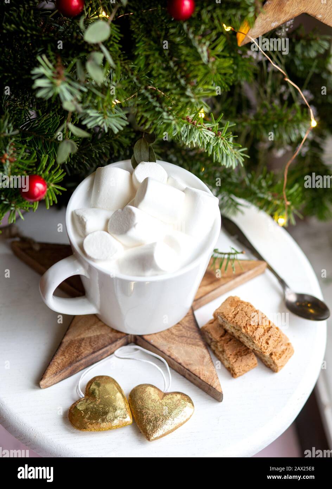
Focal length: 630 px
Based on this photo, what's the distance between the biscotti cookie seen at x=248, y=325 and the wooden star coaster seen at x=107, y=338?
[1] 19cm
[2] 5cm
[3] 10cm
3
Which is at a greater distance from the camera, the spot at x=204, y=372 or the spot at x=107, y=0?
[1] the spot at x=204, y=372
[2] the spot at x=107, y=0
1
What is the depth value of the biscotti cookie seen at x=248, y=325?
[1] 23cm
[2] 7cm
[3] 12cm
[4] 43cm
4
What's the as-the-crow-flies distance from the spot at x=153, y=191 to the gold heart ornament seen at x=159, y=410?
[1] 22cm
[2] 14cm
2
